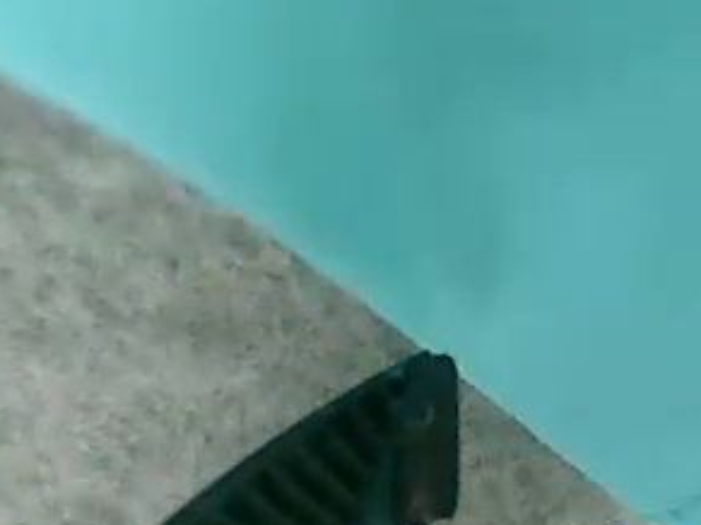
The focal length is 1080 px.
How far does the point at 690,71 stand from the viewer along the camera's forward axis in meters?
0.146

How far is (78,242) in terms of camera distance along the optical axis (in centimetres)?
18.6

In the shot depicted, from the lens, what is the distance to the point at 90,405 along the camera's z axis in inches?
7.98

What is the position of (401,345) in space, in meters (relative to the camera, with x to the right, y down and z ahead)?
(0.009, 0.014, 0.186)

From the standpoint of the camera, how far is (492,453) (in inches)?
7.65

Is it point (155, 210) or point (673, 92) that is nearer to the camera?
point (673, 92)

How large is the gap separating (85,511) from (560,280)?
0.340 ft

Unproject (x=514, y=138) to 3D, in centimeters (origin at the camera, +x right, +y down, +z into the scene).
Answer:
(2.3, -1.8, 15.1)

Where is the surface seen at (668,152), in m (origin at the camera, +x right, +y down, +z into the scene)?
(0.046, -0.016, 0.153)

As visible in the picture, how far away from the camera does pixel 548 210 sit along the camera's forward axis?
0.158 metres

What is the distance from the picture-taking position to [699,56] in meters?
0.145

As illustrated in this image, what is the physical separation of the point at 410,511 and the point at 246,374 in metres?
0.080

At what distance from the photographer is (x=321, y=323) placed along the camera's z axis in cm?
18.6

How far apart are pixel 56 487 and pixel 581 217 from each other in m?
0.113

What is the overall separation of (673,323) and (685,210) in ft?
0.070

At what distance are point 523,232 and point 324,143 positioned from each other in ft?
0.108

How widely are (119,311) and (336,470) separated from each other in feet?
0.296

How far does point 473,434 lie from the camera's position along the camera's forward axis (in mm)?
193

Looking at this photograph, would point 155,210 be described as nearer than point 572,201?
No

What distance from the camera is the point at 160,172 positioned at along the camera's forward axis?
0.584 feet
